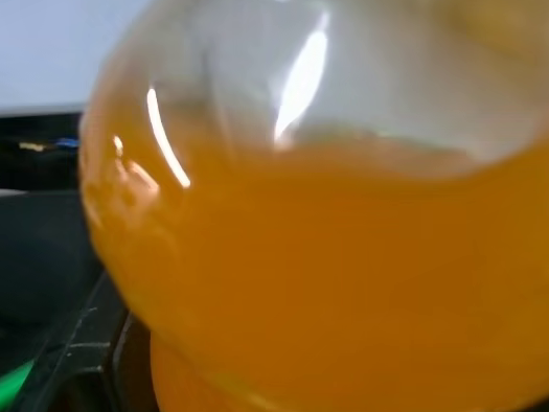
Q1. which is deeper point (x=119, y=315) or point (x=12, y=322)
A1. point (x=12, y=322)

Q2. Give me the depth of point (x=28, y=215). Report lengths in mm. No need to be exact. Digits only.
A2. 792

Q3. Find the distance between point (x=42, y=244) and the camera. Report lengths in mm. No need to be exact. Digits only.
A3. 777

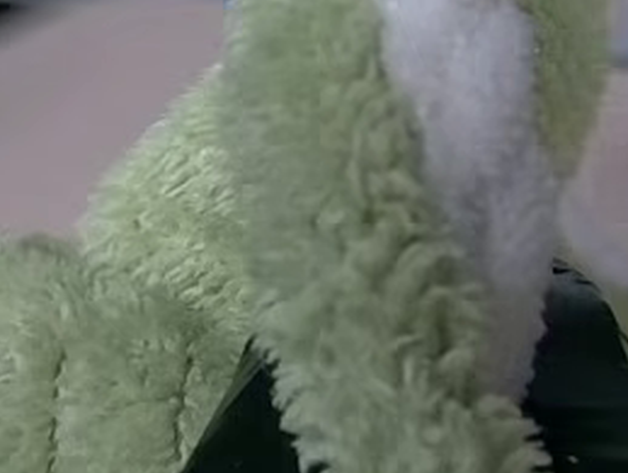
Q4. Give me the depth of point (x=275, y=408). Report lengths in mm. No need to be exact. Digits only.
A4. 61

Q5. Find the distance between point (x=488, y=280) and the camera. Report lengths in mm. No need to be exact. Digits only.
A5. 64

